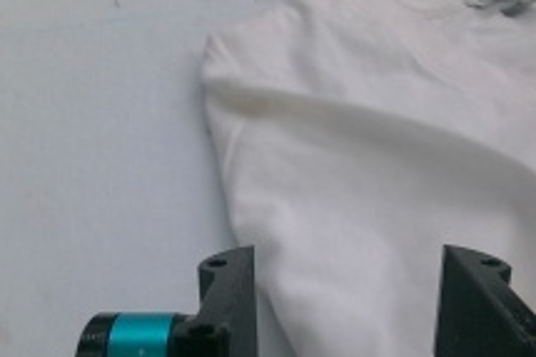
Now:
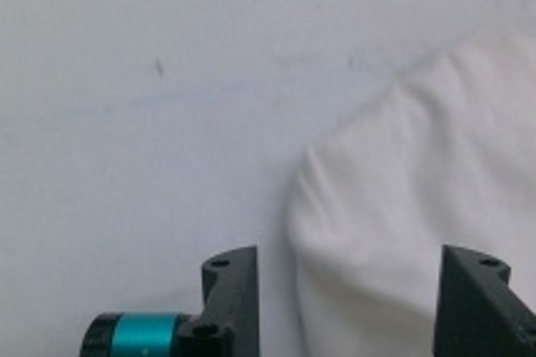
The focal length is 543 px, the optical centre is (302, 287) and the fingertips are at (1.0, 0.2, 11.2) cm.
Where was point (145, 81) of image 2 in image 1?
[107, 10]
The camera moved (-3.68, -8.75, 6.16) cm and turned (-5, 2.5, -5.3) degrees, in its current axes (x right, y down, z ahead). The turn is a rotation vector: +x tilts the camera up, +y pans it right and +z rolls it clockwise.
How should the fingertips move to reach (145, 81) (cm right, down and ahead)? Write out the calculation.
In image 1: (107, 10)
Lens distortion: small
Without the rotation = (107, 10) rotated by (5, -2.5, 5.3) degrees = (99, -77)
Parallax in y = -77 - 81 = -158 px
Pixels from centre = -77 - 287 = -364 px
Depth = (focal length × move down - pixels from centre × move ahead) / parallax = (543 × (-8.75) - (-364) × 6.16) / (-158) = (-4751.25 - (-2242.24)) / (-158) = -2509.01 / (-158) = 15.9 cm
Right of the camera = (x - centre x) × depth / focal length = (145 - 302) × 15.9 / 543 = -4.6 cm
Down from the camera = (y - centre y) × depth / focal length = (81 - 287) × 15.9 / 543 = -6.0 cm
Offset = (right, down, depth) - fingertips = (-4.6, -6.0, 15.9) - (1.0, 0.2, 11.2) = (-5.6, -6.2, 4.7) cm
If I closed now, would that point be between the fingertips? no
